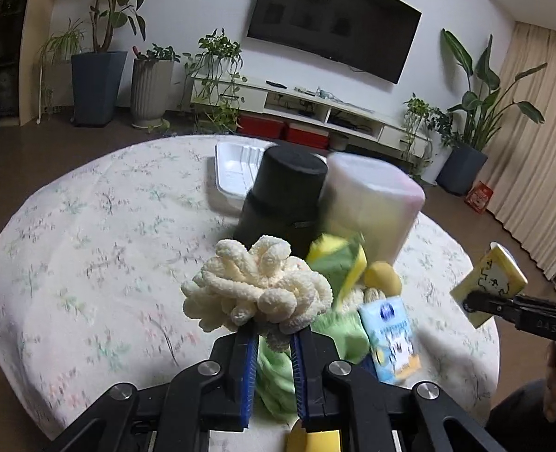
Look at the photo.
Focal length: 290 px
Of the pair pixel x=255, y=57 and the round table near x=88, y=240, the one farther out is pixel x=255, y=57.
From the viewpoint of this photo, the cream chenille cloth near x=257, y=291 is 10.5 centimetres away.
From where the picture was taken, pixel x=316, y=348 is about 8.9 centimetres away.
Comparing how far pixel x=213, y=193 and pixel x=262, y=132 are from the camera, the nearer is pixel x=213, y=193.
The camera is separated from pixel x=212, y=367 by 7.5 centimetres.
The range from the camera to pixel x=217, y=239 is 32.6 centimetres.
